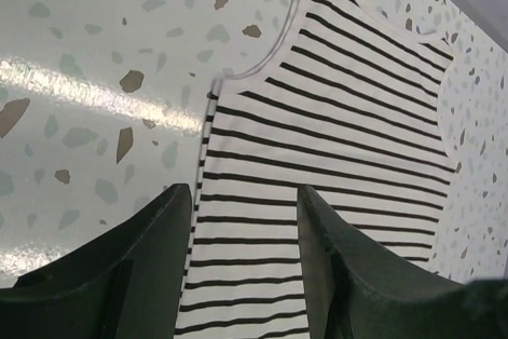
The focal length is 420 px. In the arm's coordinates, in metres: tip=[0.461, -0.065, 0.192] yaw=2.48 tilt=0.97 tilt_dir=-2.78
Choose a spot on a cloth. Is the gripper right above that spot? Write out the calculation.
Cloth: at (334, 116)
Where the gripper would land: (93, 143)
Gap right in the image ~ 0.243 m
Gap up in the image ~ 0.013 m
Image right, in the arm's axes = (cos(yaw), sin(yaw)) = (cos(2.48), sin(2.48)) = (-0.789, 0.614)
Image up, in the arm's axes = (-sin(yaw), cos(yaw)) = (-0.614, -0.789)
Move = gap right * image right + gap up * image up = 0.243 * (-0.789, 0.614) + 0.013 * (-0.614, -0.789) = (-0.200, 0.139) m
Goal = tip + move = (0.461, -0.065) + (-0.200, 0.139) = (0.261, 0.074) m
Length of the move = sqrt((-0.200)**2 + 0.139**2) = 0.244 m
Lined up (within 0.02 m)? 0.244 >= 0.02, so no
